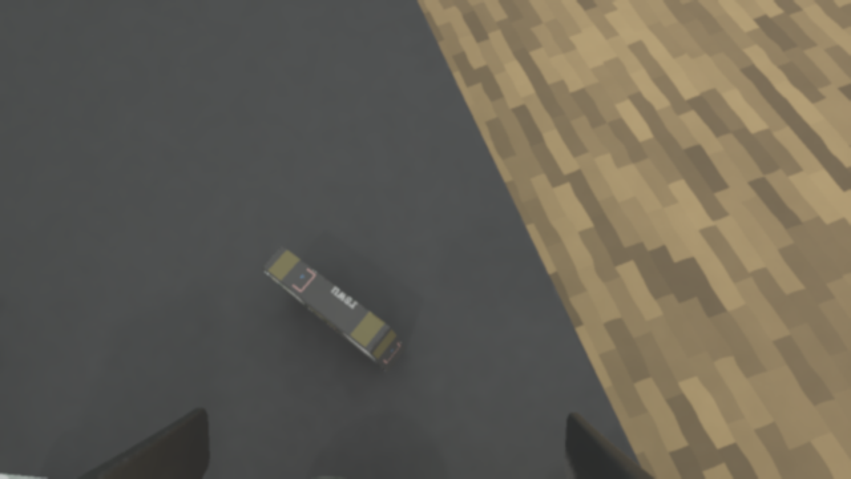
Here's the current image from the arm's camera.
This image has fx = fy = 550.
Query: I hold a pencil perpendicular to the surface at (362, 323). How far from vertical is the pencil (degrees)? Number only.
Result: 0
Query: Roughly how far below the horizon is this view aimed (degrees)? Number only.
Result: 61
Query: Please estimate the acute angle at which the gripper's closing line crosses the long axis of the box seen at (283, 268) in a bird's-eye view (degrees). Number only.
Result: 38
